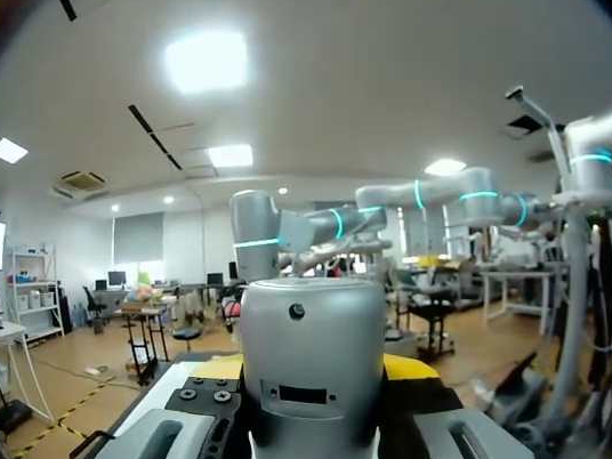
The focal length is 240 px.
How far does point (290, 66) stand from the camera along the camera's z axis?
5.579 ft

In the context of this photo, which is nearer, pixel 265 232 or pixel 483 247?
pixel 265 232

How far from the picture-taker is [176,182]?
3.766 meters

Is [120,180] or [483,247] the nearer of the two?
[120,180]

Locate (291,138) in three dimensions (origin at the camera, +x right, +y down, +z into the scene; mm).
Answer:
(-194, -1190, 3008)

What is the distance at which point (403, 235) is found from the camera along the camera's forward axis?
4.762 m

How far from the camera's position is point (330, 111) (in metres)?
2.429

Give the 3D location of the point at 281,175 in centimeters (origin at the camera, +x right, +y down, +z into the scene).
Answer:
(-42.7, -94.4, 411.7)

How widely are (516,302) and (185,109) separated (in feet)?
17.349

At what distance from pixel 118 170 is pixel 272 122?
249.5cm

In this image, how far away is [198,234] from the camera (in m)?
4.817

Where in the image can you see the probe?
(313, 426)

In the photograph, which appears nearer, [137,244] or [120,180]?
[120,180]

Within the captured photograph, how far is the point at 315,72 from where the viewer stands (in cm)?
179.7

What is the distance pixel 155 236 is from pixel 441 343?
543.9cm

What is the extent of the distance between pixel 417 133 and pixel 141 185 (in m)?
4.540

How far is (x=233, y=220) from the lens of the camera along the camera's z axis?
509 millimetres

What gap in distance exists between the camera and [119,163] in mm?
2628
